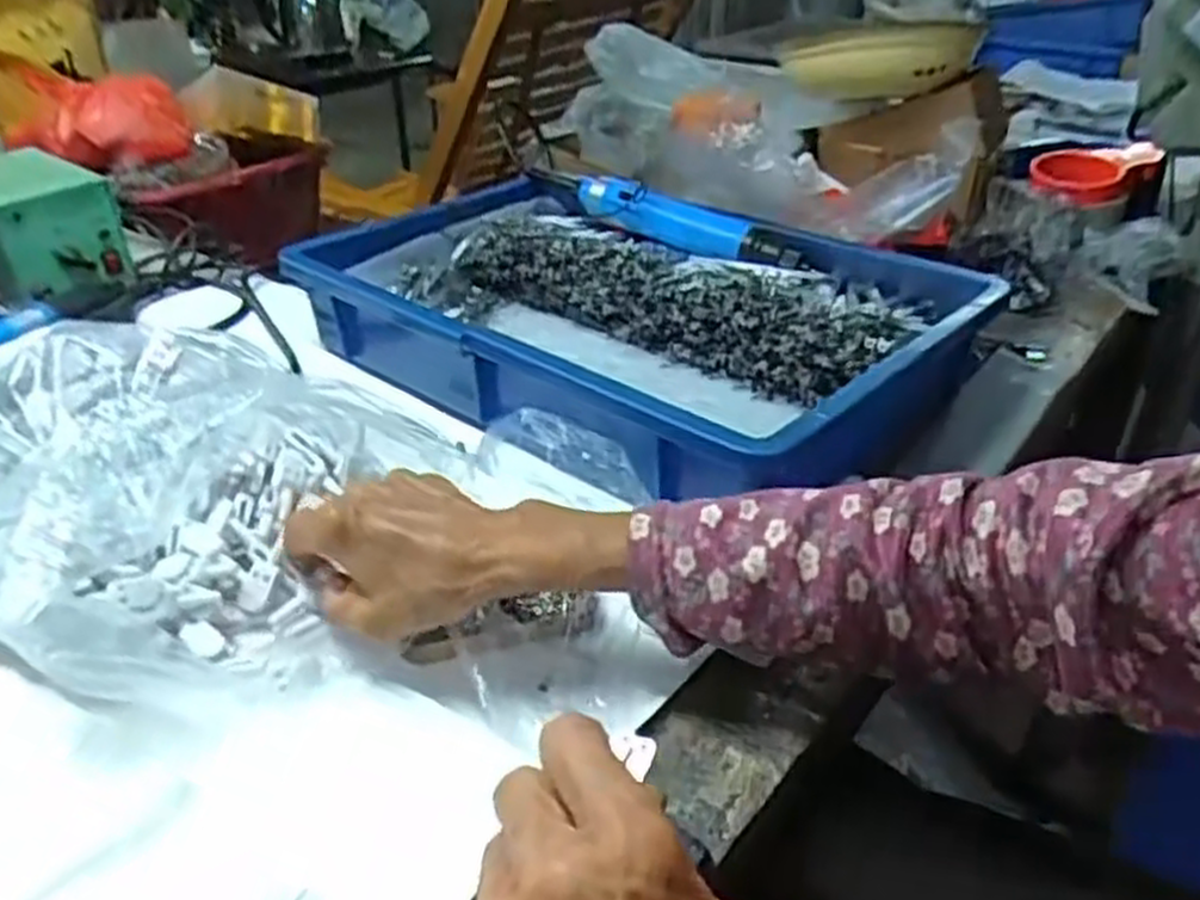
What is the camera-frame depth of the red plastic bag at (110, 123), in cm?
112.5
